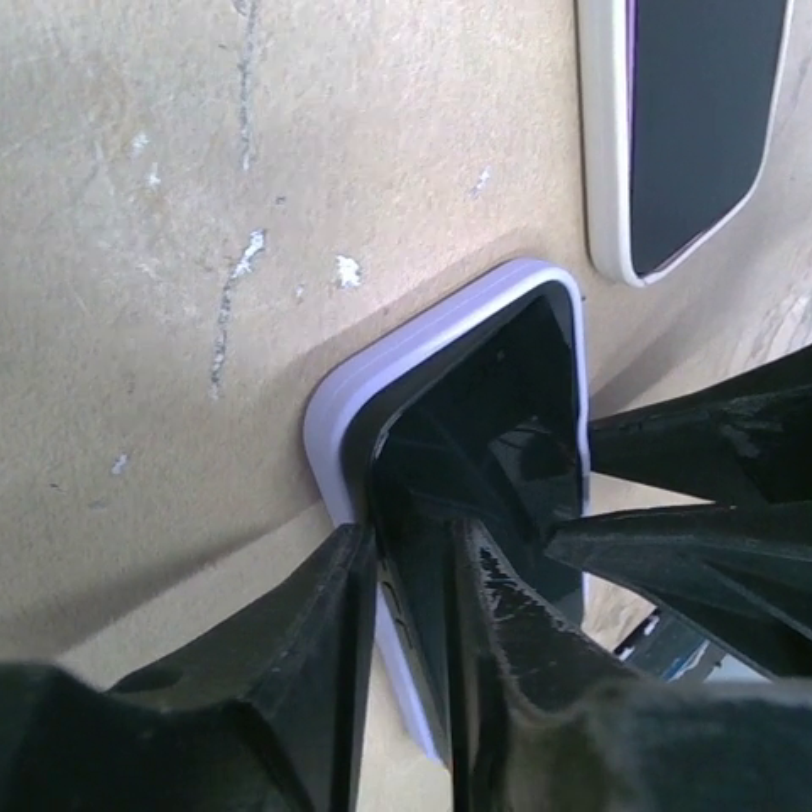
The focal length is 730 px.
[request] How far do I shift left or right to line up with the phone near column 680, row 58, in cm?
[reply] 6.0cm to the right
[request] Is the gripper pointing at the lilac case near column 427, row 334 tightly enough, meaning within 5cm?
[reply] yes
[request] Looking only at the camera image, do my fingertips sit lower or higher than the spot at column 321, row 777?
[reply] higher
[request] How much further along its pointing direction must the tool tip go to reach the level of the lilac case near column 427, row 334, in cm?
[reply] 3.2cm
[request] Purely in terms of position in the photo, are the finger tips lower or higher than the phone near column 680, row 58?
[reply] lower
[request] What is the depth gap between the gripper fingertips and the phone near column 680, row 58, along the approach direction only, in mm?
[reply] 90mm
